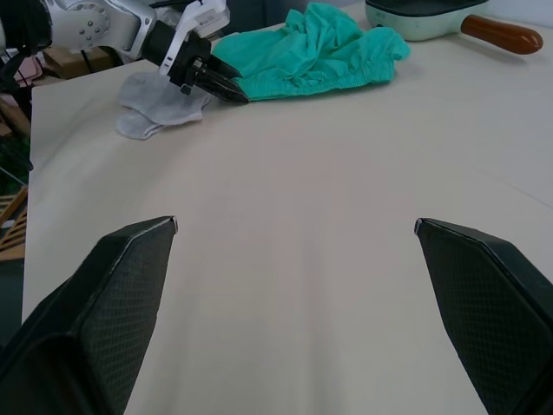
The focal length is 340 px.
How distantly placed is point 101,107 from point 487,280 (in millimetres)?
549

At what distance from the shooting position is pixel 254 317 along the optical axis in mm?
213

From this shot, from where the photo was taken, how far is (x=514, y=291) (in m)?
0.062

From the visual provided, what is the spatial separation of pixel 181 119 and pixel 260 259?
240mm

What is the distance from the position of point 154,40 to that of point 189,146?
4.72 inches

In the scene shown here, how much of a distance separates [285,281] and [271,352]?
0.048 meters

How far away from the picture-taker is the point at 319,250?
0.244m

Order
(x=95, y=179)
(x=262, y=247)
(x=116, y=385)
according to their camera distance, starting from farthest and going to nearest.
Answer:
(x=95, y=179) → (x=262, y=247) → (x=116, y=385)

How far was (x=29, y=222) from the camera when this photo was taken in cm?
32.2

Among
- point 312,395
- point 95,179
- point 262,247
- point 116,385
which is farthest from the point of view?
point 95,179

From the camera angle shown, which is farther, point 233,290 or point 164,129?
point 164,129

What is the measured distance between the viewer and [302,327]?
20.2cm

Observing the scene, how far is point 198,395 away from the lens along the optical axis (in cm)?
18.1

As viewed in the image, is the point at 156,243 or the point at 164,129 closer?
the point at 156,243

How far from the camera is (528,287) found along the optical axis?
0.199ft

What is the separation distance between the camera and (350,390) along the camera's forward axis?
172 mm

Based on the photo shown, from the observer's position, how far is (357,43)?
1.406 ft

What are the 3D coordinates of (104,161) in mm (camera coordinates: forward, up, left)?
(390, 54, 199)

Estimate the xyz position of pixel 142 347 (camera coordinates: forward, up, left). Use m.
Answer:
(0.077, -0.032, 0.030)

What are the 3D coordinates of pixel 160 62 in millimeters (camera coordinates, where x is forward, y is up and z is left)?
(380, 164, 132)

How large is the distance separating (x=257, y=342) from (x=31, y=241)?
235 mm
